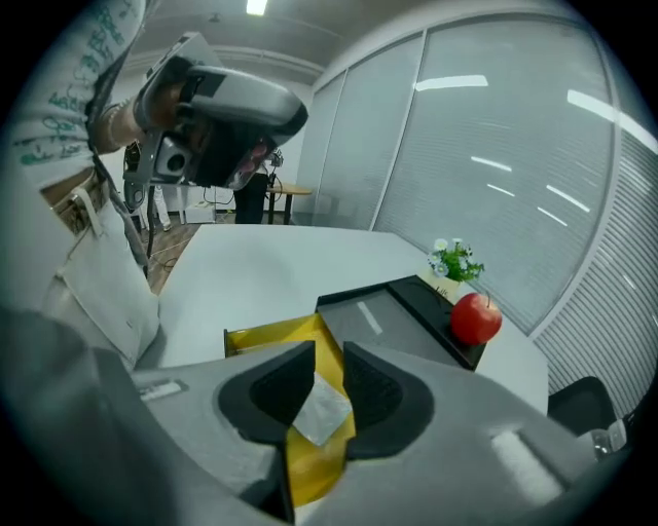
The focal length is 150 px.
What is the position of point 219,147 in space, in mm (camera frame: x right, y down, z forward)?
(-90, -96, 93)

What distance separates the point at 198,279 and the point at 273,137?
1.044 feet

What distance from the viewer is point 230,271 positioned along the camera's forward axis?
0.32 meters

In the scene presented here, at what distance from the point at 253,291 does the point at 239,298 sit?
3.3 centimetres

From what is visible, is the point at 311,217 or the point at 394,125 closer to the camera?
the point at 394,125

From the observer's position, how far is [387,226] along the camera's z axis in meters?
1.02

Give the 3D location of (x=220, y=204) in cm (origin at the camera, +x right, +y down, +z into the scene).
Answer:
(-200.5, -110.3, 240.7)

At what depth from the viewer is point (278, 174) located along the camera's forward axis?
8.081 feet

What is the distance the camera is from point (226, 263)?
33.6cm

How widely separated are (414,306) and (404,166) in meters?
0.97

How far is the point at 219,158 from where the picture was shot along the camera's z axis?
0.333 ft

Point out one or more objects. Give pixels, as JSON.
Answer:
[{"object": "small white packet", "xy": [321, 412]}]

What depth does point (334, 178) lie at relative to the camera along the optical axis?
5.072 feet

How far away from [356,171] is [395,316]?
1.36m

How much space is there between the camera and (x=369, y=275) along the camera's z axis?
17.15 inches

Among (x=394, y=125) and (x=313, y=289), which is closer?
(x=313, y=289)

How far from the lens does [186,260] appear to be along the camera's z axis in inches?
11.95

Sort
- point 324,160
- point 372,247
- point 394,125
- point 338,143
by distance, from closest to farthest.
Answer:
point 372,247, point 394,125, point 338,143, point 324,160
